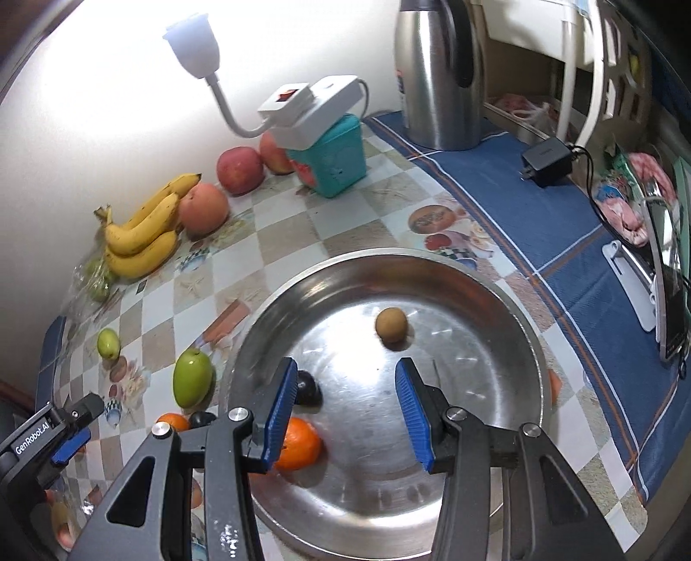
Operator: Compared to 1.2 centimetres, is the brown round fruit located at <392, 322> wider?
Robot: Yes
